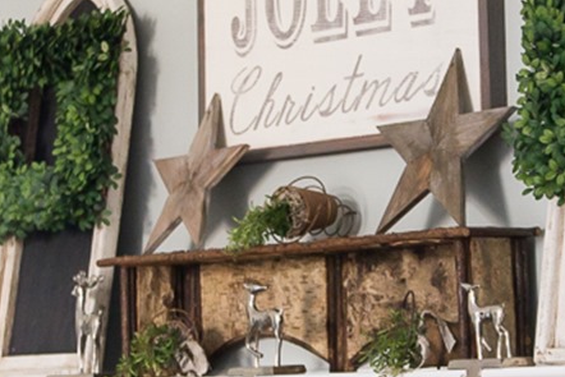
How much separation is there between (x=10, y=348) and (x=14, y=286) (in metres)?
0.10

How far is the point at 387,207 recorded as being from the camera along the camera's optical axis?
7.66 ft

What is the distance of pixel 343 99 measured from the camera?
2.47 meters

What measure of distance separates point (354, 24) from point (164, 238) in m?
0.45

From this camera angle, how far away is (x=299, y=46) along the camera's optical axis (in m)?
2.53

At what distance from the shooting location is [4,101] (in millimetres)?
2799

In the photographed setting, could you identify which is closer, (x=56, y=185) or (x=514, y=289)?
(x=514, y=289)

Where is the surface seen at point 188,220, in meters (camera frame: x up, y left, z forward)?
(-0.05, 0.14, 2.54)

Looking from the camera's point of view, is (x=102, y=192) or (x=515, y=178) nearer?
(x=515, y=178)

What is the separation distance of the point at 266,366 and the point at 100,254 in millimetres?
400

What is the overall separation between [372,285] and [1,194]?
75 centimetres

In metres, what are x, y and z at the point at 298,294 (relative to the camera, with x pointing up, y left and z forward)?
(-0.15, -0.02, 2.41)

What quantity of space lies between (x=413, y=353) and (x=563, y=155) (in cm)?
34

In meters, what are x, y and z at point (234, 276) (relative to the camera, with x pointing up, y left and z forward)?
(-0.13, 0.07, 2.49)

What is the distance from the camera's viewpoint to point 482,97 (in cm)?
228

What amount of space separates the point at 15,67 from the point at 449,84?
0.84 metres

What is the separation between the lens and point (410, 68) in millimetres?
2377

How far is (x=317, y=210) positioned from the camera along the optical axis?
7.88ft

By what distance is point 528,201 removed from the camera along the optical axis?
2.26 metres

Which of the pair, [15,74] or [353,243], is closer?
[353,243]

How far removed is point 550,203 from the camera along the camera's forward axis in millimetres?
2145
